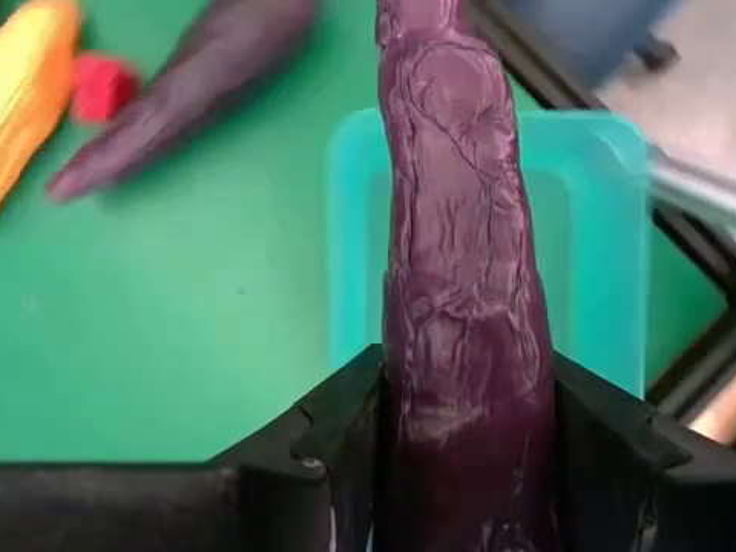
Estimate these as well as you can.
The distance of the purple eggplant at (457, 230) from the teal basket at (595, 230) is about 7.3 inches.
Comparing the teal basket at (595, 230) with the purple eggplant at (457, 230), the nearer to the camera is the purple eggplant.
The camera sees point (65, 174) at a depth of 9.6 inches.
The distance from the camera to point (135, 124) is 9.3 inches.
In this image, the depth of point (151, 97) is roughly 9.3 inches.
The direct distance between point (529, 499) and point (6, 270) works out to 11.4 inches.
